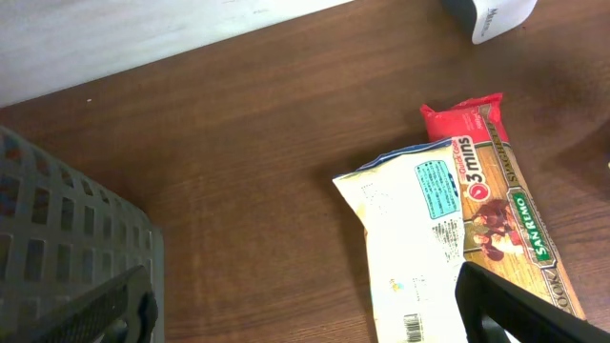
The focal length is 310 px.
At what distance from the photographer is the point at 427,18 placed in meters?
0.45

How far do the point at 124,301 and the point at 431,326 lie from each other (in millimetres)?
300

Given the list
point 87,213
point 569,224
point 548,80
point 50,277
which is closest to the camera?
point 50,277

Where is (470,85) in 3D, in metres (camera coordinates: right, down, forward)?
(0.214, -0.114, 0.401)

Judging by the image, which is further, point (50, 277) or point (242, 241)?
point (242, 241)

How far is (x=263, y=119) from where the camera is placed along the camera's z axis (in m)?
0.43

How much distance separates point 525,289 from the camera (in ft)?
0.93

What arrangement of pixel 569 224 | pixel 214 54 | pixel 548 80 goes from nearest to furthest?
pixel 569 224
pixel 548 80
pixel 214 54

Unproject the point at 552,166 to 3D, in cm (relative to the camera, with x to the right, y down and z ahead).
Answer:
(28.1, -0.7, 35.0)

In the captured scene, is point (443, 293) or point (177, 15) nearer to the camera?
point (443, 293)

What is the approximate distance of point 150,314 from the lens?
97 mm

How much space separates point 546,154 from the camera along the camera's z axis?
355 millimetres

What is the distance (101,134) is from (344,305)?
42.4 centimetres

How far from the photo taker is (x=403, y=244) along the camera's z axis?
1.029ft

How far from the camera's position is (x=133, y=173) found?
1.412 ft

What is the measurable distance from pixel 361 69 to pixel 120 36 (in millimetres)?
359

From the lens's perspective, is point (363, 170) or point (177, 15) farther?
point (177, 15)

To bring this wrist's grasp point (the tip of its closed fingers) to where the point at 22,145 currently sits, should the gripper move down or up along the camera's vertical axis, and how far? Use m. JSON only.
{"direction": "up", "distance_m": 0.052}

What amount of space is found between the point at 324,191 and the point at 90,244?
0.24m

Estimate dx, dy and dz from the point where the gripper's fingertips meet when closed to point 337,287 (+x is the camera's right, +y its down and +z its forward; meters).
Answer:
(0.036, 0.093, 0.244)

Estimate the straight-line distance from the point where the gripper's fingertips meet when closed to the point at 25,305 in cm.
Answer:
18.9

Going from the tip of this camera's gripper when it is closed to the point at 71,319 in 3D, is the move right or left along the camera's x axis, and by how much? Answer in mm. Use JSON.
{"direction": "left", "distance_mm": 48}

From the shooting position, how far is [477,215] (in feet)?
1.02

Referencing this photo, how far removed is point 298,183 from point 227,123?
0.14m

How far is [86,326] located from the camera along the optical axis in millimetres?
68

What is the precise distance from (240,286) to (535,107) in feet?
1.36

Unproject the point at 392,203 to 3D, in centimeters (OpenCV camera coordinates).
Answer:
(9.0, 3.2, 32.3)
